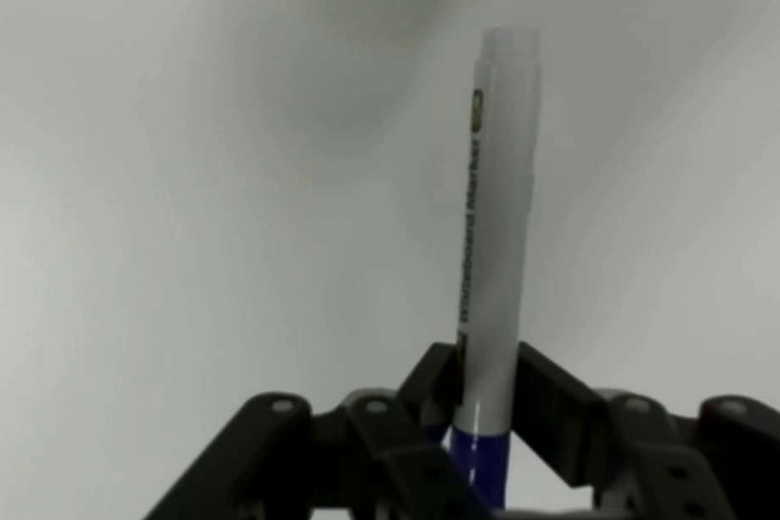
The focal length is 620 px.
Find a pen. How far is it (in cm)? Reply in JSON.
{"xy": [505, 97], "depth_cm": 13.7}
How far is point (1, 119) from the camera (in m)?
0.25
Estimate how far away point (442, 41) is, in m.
0.25
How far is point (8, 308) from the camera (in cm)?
29.0
